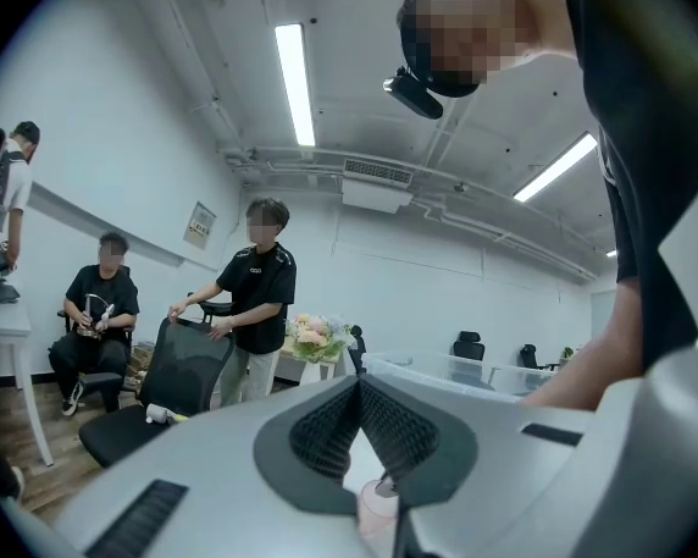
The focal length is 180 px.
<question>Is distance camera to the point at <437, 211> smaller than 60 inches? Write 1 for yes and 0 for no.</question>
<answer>0</answer>
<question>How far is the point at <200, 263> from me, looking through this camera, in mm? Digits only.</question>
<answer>2252</answer>
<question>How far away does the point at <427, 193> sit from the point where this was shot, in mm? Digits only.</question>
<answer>2399</answer>
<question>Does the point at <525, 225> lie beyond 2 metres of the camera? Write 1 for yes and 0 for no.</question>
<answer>1</answer>
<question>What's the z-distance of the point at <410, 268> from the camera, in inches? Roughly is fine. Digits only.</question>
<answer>110</answer>
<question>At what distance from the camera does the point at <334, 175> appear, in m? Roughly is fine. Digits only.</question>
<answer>2.51</answer>
